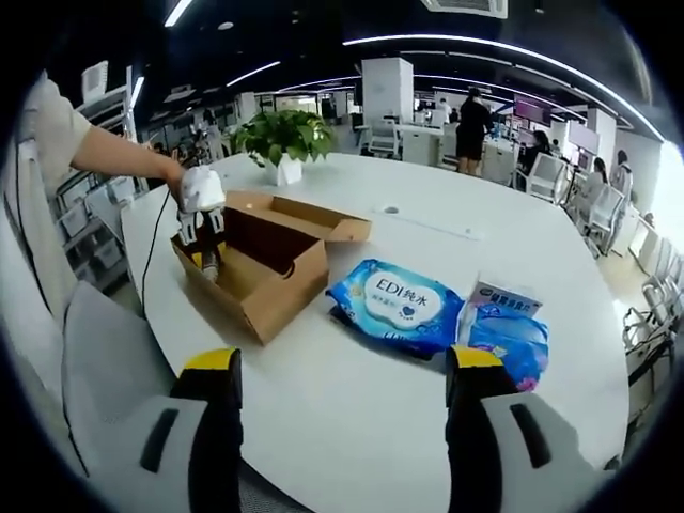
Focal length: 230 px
[request] From the camera's point of view, is the surface at (412, 140) more than 400 cm away? True or false?
[reply] False
[request] Depth estimate for the surface at (526, 329), please. Report lengths in centimetres. No need to be exact.
[reply] 20 cm
[request] Judging from the image, how far is the surface at (227, 247) from the surface at (412, 140)? Report lengths in centimetres. No need to be exact.
[reply] 303 cm
[request] Between the surface at (387, 197) and the surface at (526, 329), what's the distance? Report lengths in centimetres. No need to be exact.
[reply] 55 cm
[request] Which of the two, the surface at (339, 174) or the surface at (387, 197), is further from the camera?
[reply] The surface at (339, 174)
